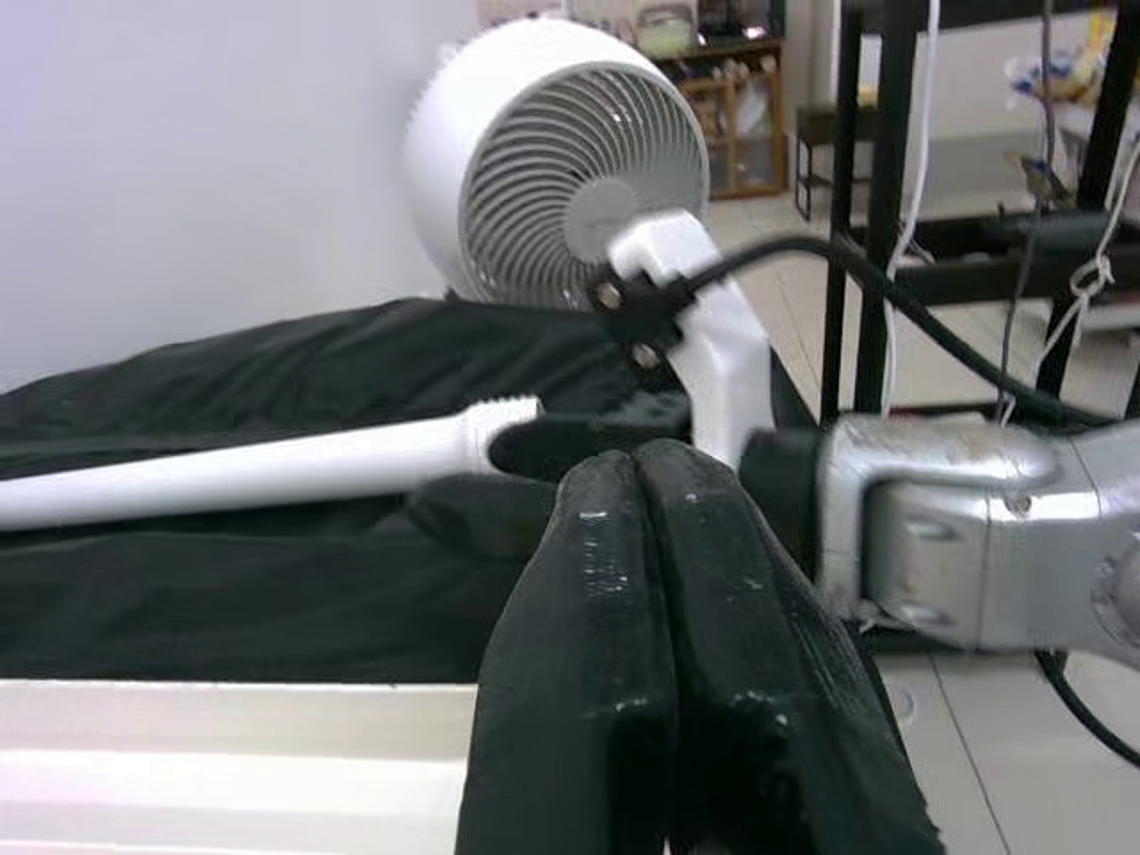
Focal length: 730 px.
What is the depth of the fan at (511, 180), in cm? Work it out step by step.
Real size: about 22.3 cm
Endpoints: (425, 248), (656, 69)
Apparent size = sqrt((656 - 425)^2 + (248 - 69)^2) = 292 px
Distance = focal length * real size / apparent size = 730 * 22.3 / 292 = 55.8 cm
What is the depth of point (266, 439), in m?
0.41
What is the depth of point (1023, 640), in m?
0.20
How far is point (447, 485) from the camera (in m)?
0.25
